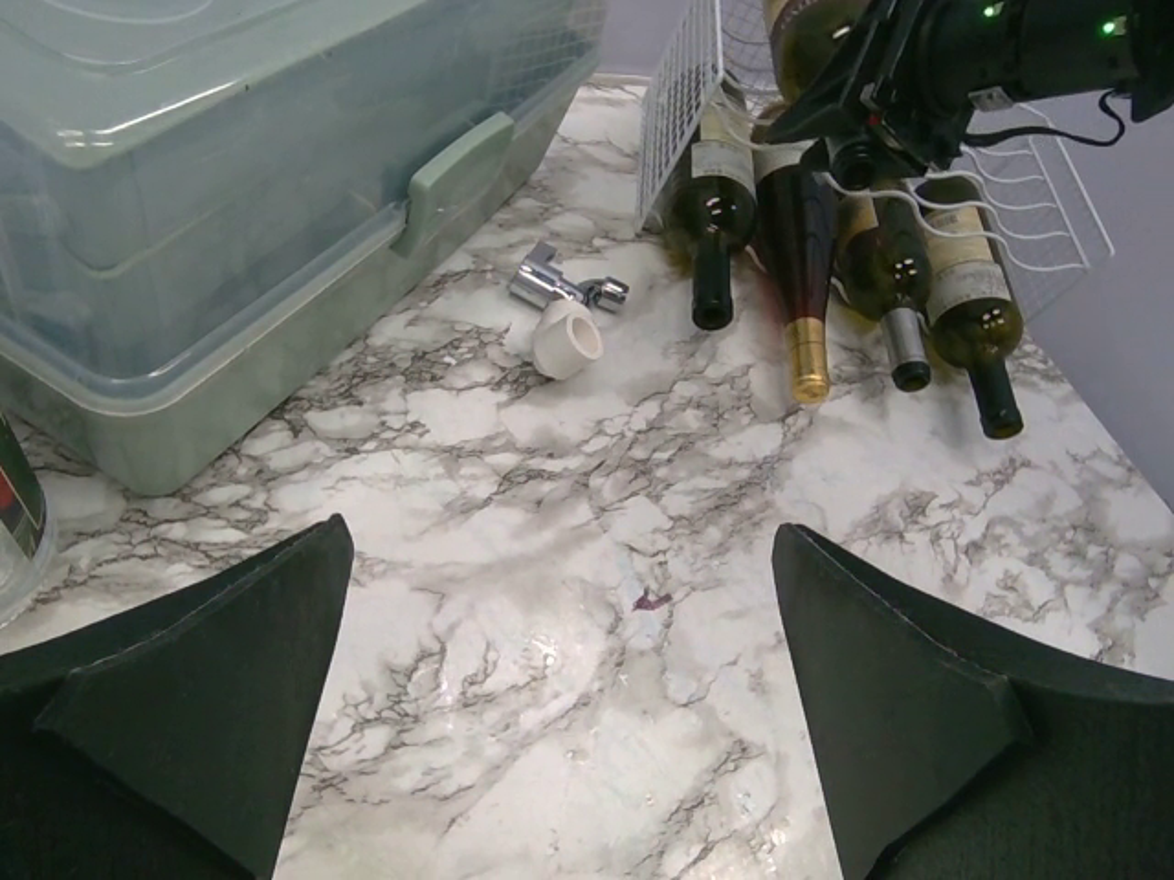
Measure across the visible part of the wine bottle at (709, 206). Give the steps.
Physical size: about 6.6 cm
Edges: (670, 206), (754, 206)
Size in pixels = 754 - 670 = 84 px
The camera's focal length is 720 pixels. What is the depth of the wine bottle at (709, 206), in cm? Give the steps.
Depth = focal length * physical size / size in pixels = 720 * 6.6 / 84 = 56.6 cm
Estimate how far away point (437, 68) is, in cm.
33.4
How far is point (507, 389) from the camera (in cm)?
47.2
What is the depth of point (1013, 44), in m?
0.341
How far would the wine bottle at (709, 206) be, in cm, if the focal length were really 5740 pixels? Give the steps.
Depth = focal length * physical size / size in pixels = 5740 * 6.6 / 84 = 451.0 cm
